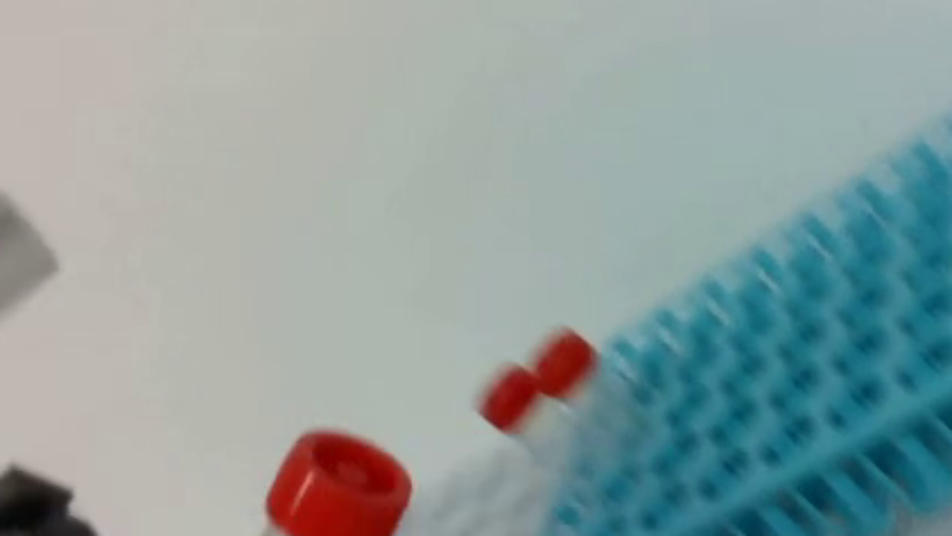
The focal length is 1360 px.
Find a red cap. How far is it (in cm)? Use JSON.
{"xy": [566, 360], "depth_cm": 52.8}
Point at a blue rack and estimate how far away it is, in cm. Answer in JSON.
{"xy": [883, 353], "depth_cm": 46.2}
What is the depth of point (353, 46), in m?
0.66
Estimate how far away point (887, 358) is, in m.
0.46
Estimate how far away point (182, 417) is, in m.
0.87
